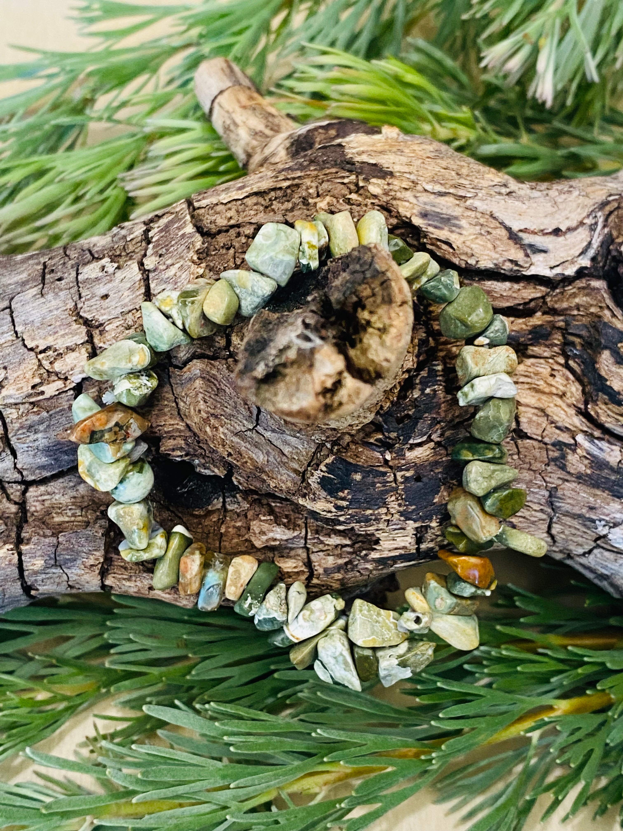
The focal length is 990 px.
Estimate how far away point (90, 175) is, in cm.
19.6
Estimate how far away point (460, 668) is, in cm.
18.0
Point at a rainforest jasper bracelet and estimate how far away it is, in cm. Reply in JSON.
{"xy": [249, 577], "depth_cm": 15.7}
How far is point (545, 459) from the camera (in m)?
0.154
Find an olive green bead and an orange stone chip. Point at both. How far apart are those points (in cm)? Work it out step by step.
Olive green bead: pixel (171, 559), depth ~ 15.6 cm
Orange stone chip: pixel (109, 426), depth ~ 14.7 cm
Gap across the image ~ 2.3 cm
Depth gap = 15.6 - 14.7 = 0.9 cm
Total distance = sqrt(gap across the image**2 + depth gap**2) = sqrt(2.3**2 + 0.9**2) = 2.5 cm
